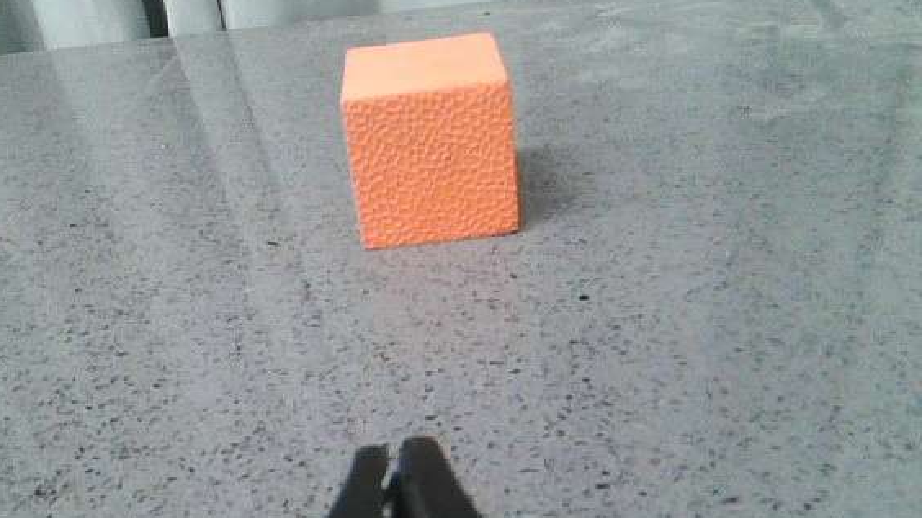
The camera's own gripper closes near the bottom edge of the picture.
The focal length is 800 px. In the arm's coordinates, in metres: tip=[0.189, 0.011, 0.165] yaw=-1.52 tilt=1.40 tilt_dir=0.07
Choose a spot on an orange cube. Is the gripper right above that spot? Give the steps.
Orange cube: pixel (430, 159)
Going straight down, the gripper lands: below the picture
Offset right in the picture ≈ 0.006 m
Offset up in the picture ≈ 0.186 m
Picture right, in the arm's axes = (cos(yaw), sin(yaw)) = (cos(-1.52), sin(-1.52)) = (0.051, -0.999)
Picture up, in the arm's axes = (-sin(yaw), cos(yaw)) = (0.999, 0.051)
Move = offset right × picture right + offset up × picture up = 0.006 × (0.051, -0.999) + 0.186 × (0.999, 0.051) = (0.186, 0.003) m
Goal = tip + move = (0.189, 0.011) + (0.186, 0.003) = (0.375, 0.014) m
Distance to move = √(0.186² + 0.003²) = 0.186 m
Lined up (within 0.02 m)? 0.186 ≥ 0.02, so no
